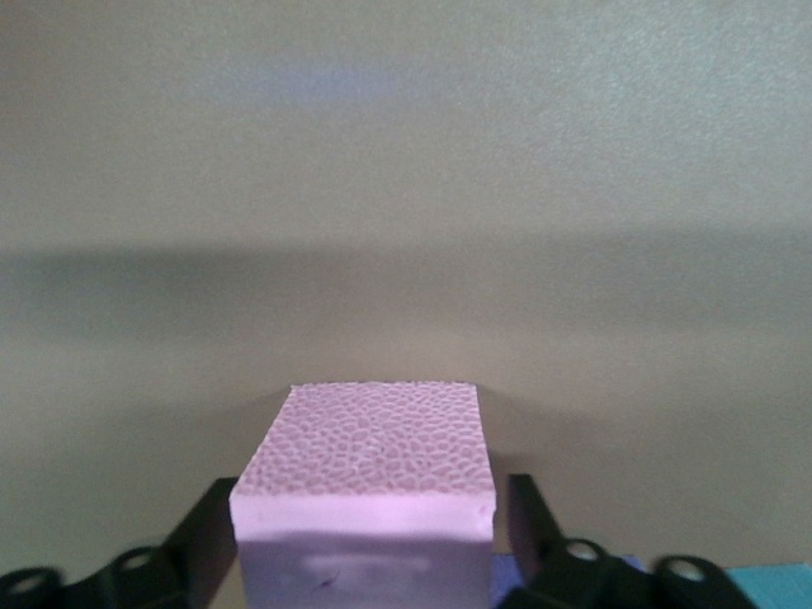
The gripper should point straight at the pink block at <362, 463>. How far must it move in each in-plane direction in meters? Reply in plain English.
Answer:
The horizontal and vertical correction to target the pink block at <362, 463> is 0.001 m left and 0.027 m up.
In this picture, how far from the camera is the pink block at <362, 463> in meters? Reply in plain English.
Answer:
The pink block at <362, 463> lies at roughly 0.117 m from the camera.
